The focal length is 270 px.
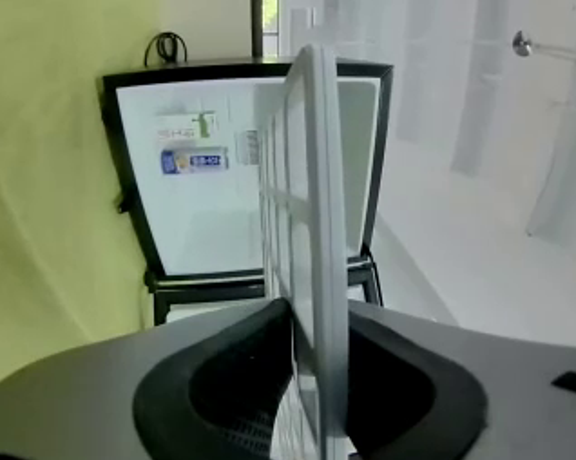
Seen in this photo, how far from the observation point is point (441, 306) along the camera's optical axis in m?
1.769

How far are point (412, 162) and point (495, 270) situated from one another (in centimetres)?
181.7

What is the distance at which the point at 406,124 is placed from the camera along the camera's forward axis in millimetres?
3234

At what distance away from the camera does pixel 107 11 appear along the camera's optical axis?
32.7cm

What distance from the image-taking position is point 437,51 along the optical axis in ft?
8.236

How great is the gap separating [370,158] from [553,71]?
8.195 ft

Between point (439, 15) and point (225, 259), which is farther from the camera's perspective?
point (439, 15)

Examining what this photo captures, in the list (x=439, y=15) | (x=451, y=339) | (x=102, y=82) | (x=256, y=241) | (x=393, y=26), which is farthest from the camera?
(x=393, y=26)

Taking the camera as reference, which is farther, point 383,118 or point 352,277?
point 352,277

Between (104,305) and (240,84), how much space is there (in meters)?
0.401

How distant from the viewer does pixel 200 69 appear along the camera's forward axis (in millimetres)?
342

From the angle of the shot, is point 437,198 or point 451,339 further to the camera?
point 437,198

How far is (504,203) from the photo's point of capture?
7.662ft

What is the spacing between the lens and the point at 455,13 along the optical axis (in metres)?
2.029

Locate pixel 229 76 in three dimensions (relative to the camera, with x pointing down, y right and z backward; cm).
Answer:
(-22.0, -9.0, -35.3)

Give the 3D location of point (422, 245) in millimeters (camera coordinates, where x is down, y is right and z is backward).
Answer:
(163, 1124, -2173)

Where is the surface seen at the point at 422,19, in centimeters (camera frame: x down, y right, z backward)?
(-241.8, 159.7, -235.0)

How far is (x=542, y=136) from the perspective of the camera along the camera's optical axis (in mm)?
1739

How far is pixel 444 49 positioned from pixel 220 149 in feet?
10.878

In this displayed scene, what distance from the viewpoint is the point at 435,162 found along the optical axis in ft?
10.326

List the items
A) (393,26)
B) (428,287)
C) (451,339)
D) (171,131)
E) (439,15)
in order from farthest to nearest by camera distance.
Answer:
(393,26) > (439,15) > (428,287) > (171,131) > (451,339)

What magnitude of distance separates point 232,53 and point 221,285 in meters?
0.584

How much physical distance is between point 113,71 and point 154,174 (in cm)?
20.7
